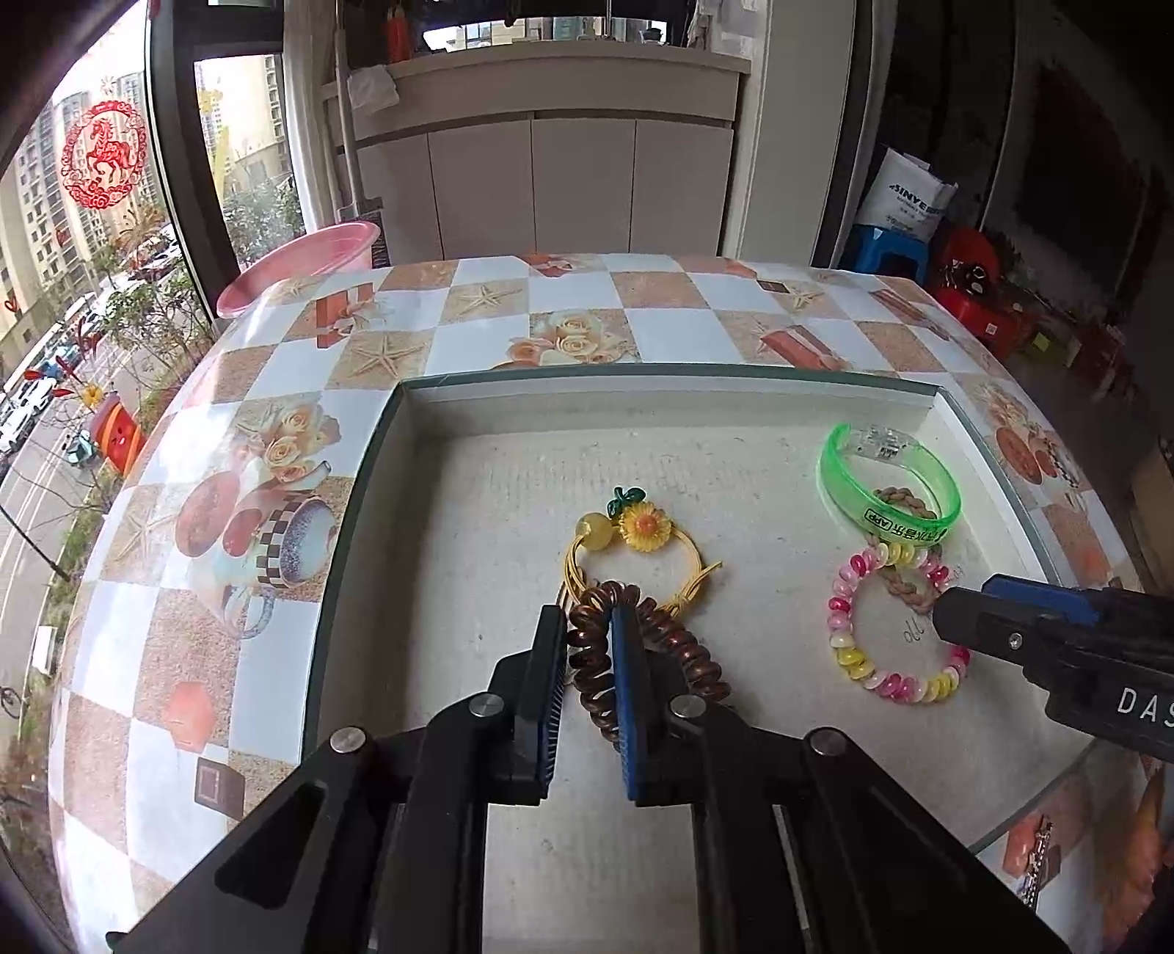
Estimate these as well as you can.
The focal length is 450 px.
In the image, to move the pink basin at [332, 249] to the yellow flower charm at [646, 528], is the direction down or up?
Down
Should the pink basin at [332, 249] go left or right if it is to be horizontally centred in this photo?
Right
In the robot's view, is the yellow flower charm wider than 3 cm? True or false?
False
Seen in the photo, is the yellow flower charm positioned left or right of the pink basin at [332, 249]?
Right
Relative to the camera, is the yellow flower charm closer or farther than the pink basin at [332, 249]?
Closer
